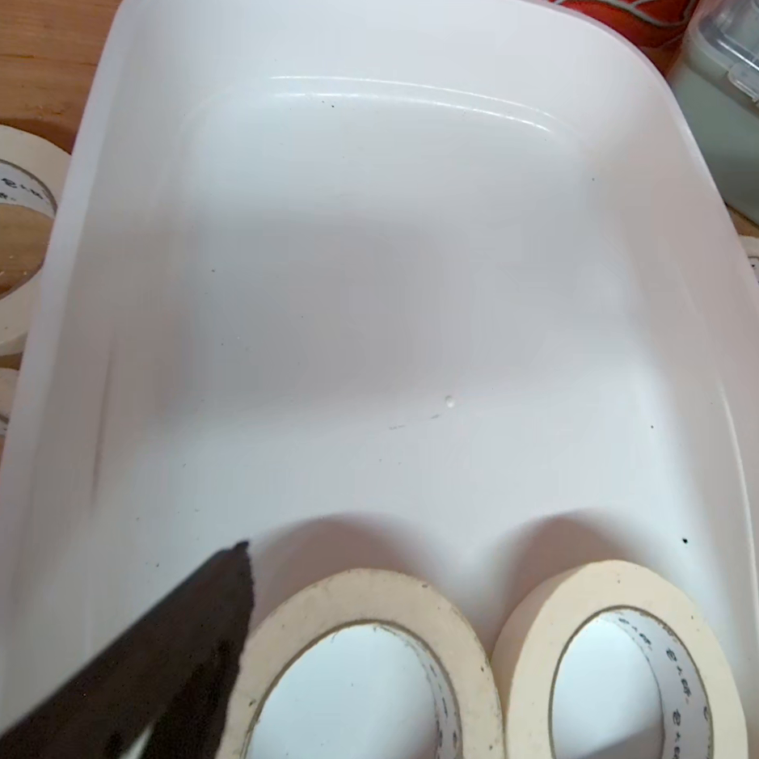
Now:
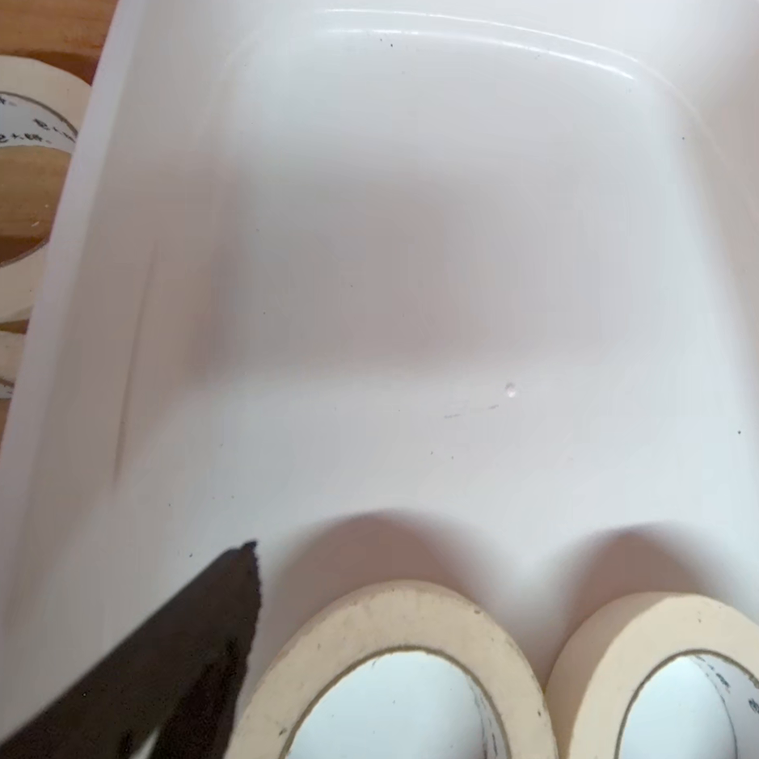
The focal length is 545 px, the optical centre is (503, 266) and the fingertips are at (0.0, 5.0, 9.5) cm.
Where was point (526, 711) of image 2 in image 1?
[470, 668]
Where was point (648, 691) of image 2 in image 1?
[576, 643]
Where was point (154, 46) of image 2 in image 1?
[126, 113]
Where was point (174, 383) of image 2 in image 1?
[145, 413]
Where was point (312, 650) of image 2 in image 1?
[277, 629]
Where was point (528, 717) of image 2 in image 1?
[472, 673]
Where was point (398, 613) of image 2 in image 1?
[353, 592]
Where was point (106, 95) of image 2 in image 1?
[85, 158]
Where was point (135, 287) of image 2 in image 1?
[110, 319]
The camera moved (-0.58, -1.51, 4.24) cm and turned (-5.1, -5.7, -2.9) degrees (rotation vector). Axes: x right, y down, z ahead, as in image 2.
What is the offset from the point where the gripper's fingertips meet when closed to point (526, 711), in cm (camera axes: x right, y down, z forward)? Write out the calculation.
Match in image 1: (470, 668)
Lens distortion: small
Without the rotation = (470, 668) rotated by (5.1, 5.7, 2.9) degrees = (507, 596)
Disparity in y = 596 − 711 = -115 px
Pixels from centre = 596 − 266 = 330 px
Depth = (focal length × move down − pixels from centre × move ahead) / disparity = (545 × (-1.51) − 330 × 4.24) / (-115) = (-822.95 − 1399.2) / (-115) = -2222.15 / (-115) = 19.3 cm
Right of the camera ≈ 0.8 cm
Down from the camera ≈ 14.8 cm
From the fingertips = (right, down, depth) − fingertips = (0.8, 14.8, 19.3) − (0.0, 5.0, 9.5) = (0.8, 9.8, 9.8) cm
If I closed now, would that point be between the fingertips? no
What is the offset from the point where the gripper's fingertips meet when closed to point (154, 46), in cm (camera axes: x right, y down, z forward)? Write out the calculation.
Match in image 1: (126, 113)
Lens distortion: small
Without the rotation = (126, 113) rotated by (5.1, 5.7, 2.9) degrees = (200, 53)
Disparity in x = 200 − 154 = 46 px
Pixels from centre = 200 − 503 = -303 px
Depth = (focal length × move right − pixels from centre × move ahead) / disparity = (545 × (-0.58) − (-303) × 4.24) / 46 = (-316.1 − (-1284.72)) / 46 = 968.62 / 46 = 21.1 cm
Right of the camera ≈ -13.6 cm
Down from the camera ≈ -7.9 cm
From the fingertips = (right, down, depth) − fingertips = (-13.6, -7.9, 21.1) − (0.0, 5.0, 9.5) = (-13.6, -12.9, 11.6) cm
If I closed now, would that point be between the fingertips? no
